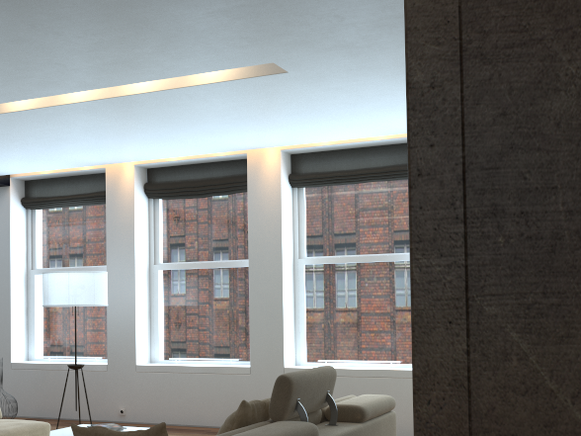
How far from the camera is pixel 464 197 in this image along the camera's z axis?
1.64 meters

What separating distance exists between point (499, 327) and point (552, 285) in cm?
12

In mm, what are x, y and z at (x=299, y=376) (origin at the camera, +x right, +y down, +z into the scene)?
(53, 883, 4869)

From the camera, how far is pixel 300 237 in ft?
31.8

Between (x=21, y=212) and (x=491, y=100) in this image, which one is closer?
(x=491, y=100)

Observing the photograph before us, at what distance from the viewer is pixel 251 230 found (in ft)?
31.3

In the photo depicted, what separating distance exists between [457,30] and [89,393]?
30.2 feet

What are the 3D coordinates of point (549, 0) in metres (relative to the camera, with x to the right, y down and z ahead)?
(0.45, -0.38, 1.61)

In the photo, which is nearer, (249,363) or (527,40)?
(527,40)

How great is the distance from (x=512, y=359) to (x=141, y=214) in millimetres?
8937

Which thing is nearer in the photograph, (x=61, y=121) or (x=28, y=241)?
(x=61, y=121)

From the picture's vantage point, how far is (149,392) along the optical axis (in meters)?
9.82

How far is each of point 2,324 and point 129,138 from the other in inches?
141

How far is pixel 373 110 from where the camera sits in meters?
7.71

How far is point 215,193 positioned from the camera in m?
10.0

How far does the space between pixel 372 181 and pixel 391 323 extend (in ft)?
4.95

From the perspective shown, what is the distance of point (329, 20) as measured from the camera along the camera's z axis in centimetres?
530

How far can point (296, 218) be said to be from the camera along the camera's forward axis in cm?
970

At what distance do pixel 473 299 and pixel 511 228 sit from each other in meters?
0.14

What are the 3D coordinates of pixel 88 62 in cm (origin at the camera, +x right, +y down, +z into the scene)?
(-138, -106, 597)

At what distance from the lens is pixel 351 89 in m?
6.97

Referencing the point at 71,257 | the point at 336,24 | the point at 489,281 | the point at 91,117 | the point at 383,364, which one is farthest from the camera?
the point at 71,257

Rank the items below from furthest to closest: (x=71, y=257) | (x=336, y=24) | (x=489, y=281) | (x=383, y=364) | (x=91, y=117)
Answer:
(x=71, y=257), (x=383, y=364), (x=91, y=117), (x=336, y=24), (x=489, y=281)
